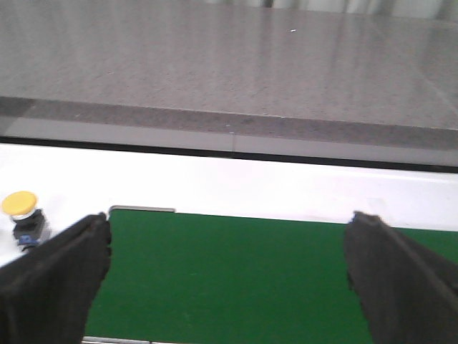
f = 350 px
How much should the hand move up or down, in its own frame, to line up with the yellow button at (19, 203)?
Shift 127 millimetres down.
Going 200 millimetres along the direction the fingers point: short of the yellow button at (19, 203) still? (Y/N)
Y
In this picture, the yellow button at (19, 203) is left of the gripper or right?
Left, judging by the image.
